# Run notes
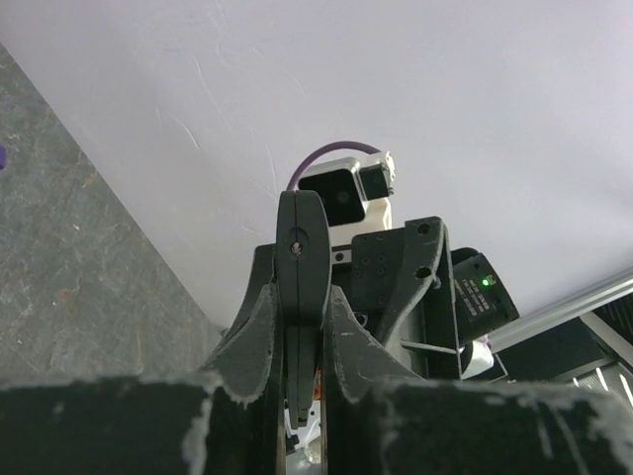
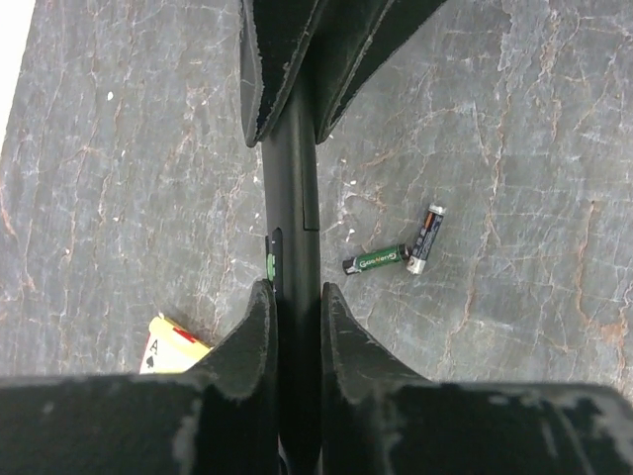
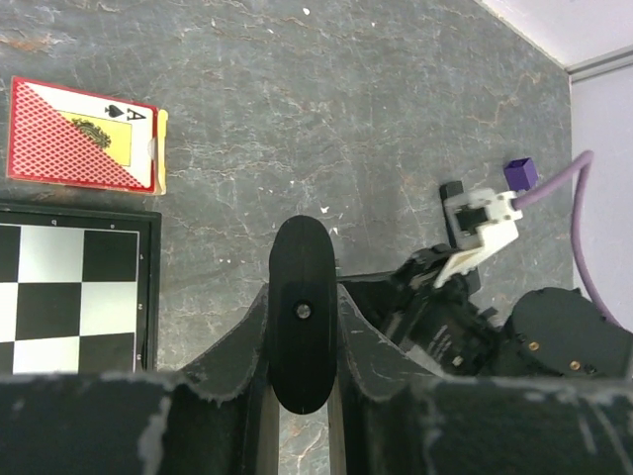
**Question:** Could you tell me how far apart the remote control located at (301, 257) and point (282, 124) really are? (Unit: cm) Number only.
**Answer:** 33.7

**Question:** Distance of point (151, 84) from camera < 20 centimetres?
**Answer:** No

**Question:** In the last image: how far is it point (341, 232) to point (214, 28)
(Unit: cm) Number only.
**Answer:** 22.5

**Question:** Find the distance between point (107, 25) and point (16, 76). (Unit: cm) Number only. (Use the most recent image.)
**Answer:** 8.4

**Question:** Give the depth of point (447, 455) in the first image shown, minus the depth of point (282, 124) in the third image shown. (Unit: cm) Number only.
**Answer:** -37.8

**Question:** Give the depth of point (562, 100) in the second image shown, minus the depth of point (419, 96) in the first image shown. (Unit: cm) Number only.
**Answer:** -51.4

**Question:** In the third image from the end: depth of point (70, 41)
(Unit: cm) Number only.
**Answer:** 70.2

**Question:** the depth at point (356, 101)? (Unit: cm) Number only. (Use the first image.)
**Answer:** 74.2

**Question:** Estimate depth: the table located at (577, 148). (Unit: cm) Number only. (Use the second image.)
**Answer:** 22.2

